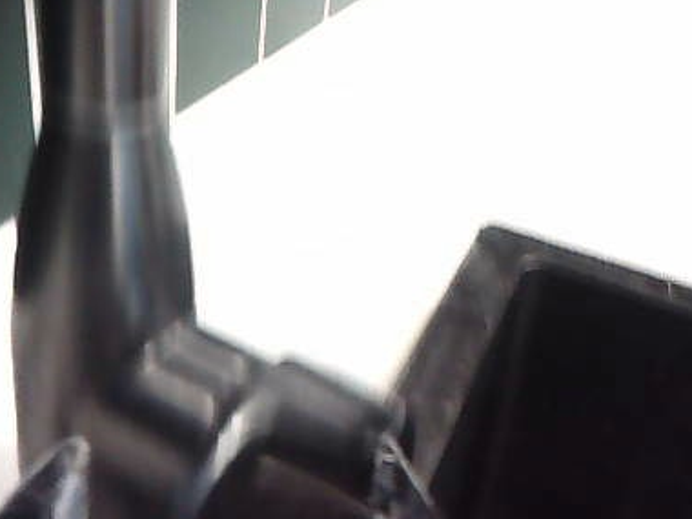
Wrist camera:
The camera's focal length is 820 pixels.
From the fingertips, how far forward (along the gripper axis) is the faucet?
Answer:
approximately 2.5 inches
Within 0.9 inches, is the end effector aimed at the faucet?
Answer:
no
